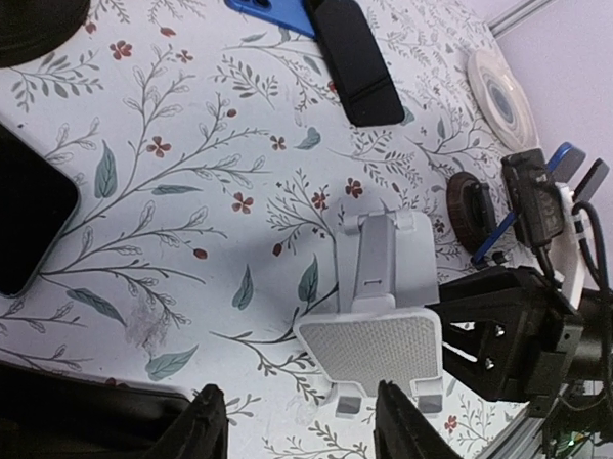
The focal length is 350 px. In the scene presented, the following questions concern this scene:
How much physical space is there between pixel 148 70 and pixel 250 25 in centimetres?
10.2

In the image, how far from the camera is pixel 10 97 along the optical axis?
0.477 ft

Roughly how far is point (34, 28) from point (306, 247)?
234mm

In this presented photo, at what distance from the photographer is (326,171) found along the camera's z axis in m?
0.25

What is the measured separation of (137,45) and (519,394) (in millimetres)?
325

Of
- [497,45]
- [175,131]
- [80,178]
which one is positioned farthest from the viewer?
[497,45]

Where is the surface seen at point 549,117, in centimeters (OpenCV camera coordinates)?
(51.2, -23.4, 58.8)

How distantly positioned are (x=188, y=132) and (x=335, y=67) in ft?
0.47

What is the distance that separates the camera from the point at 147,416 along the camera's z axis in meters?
0.15

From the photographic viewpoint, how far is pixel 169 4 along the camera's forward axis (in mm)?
217

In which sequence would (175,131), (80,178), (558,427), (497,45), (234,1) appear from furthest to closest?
(497,45)
(558,427)
(234,1)
(175,131)
(80,178)

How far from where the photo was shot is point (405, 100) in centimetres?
33.7

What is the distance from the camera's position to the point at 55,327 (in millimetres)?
139

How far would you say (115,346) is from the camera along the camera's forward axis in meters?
0.15

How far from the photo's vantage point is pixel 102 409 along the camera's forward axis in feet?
0.44

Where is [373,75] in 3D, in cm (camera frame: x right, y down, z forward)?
(6.2, -14.3, 29.8)

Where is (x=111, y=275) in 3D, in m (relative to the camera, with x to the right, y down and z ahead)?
(-0.102, 0.024, 0.162)

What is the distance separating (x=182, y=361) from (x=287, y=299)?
7.4 centimetres

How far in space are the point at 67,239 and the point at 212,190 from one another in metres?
0.09

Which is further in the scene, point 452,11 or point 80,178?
point 452,11

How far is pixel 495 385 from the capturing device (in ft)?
0.54

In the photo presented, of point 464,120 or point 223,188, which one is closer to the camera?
point 223,188
